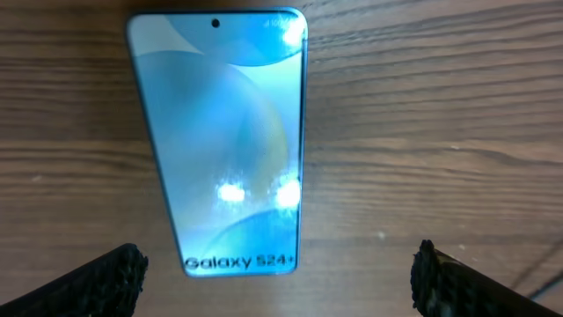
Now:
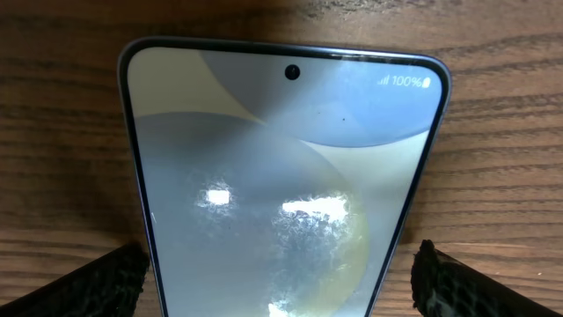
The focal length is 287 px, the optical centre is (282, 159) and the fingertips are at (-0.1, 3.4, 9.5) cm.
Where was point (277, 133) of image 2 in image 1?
[213, 60]
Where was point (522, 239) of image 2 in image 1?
[400, 134]
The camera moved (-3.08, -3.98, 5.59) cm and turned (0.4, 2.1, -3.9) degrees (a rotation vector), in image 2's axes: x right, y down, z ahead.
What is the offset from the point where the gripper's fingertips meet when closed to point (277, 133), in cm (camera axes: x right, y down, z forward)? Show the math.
Match in image 1: (213, 60)
Lens distortion: small
Corrected for the turn = (213, 60) rotated by (-0.4, -2.1, 3.9) degrees = (209, 56)
Parallax in y = 56 − 133 = -77 px
Pixels from centre = 56 − 159 = -103 px
Depth = (focal length × move down − pixels from centre × move ahead) ÷ parallax = (287 × (-3.98) − (-103) × 5.59) ÷ (-77) = (-1142.26 − (-575.77)) ÷ (-77) = -566.49 ÷ (-77) = 7.4 cm
Right of the camera = (x − centre x) × depth ÷ focal length = (277 − 282) × 7.4 ÷ 287 = -0.1 cm
Down from the camera = (y − centre y) × depth ÷ focal length = (133 − 159) × 7.4 ÷ 287 = -0.7 cm
Offset = (right, down, depth) − fingertips = (-0.1, -0.7, 7.4) − (-0.1, 3.4, 9.5) = (0.0, -4.1, -2.1) cm
If I closed now, would that point be between the fingertips? no
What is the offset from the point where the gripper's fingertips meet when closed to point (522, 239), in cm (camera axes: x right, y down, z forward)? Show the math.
Match in image 1: (400, 134)
Lens distortion: small
Corrected for the turn = (400, 134) rotated by (-0.4, -2.1, 3.9) degrees = (389, 144)
Parallax in x = 389 − 522 = -133 px
Pixels from centre = 389 − 282 = 107 px
Depth = (focal length × move right − pixels from centre × move ahead) ÷ parallax = (287 × (-3.08) − 107 × 5.59) ÷ (-133) = (-883.96 − 598.13) ÷ (-133) = -1482.09 ÷ (-133) = 11.1 cm
Right of the camera ≈ 9.5 cm
Down from the camera ≈ 3.1 cm
Offset = (right, down, depth) − fingertips = (9.5, 3.1, 11.1) − (-0.1, 3.4, 9.5) = (9.6, -0.3, 1.6) cm
If I closed now, would that point be between the fingertips? no
